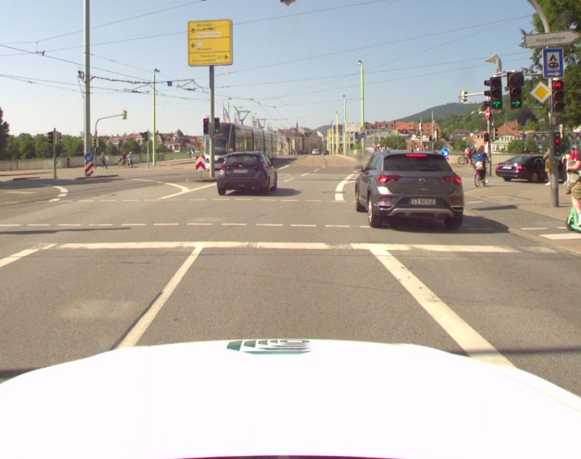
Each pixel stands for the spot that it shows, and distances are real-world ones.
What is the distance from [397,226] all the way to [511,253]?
2857 mm

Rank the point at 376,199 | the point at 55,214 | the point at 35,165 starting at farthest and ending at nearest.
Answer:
the point at 35,165
the point at 55,214
the point at 376,199

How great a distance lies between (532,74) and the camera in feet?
57.2

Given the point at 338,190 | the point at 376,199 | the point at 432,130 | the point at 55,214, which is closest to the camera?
the point at 376,199

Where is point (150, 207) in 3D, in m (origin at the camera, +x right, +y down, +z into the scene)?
(-3.88, -0.60, 13.73)

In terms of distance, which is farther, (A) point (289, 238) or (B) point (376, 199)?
(B) point (376, 199)

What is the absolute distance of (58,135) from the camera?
3206cm

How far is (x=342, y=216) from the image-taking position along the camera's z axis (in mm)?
11858

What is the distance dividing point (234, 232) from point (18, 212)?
7282 millimetres

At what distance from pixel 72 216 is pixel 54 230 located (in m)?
2.12

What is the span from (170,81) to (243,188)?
14898mm

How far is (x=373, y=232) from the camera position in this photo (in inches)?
381

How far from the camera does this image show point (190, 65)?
81.8ft

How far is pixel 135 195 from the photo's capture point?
57.7 ft

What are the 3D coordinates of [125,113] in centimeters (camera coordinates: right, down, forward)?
(-1613, -1099, 4721)

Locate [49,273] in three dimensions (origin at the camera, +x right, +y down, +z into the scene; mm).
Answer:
(-3142, 548, 6559)

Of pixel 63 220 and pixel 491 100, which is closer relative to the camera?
pixel 63 220

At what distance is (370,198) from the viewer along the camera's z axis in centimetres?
1045

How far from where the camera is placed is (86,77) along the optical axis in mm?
30808

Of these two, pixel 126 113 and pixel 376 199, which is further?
pixel 126 113

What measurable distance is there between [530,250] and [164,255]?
5.51 m

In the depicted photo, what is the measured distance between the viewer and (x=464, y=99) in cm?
3699

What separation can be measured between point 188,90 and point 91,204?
14.3 metres
